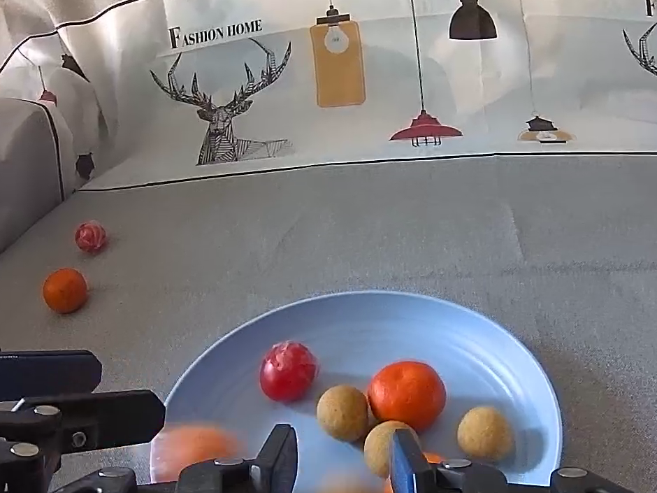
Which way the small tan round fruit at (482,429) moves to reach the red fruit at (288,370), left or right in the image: left.
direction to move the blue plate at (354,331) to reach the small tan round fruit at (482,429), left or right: right
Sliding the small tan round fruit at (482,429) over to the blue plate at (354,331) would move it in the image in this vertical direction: up.
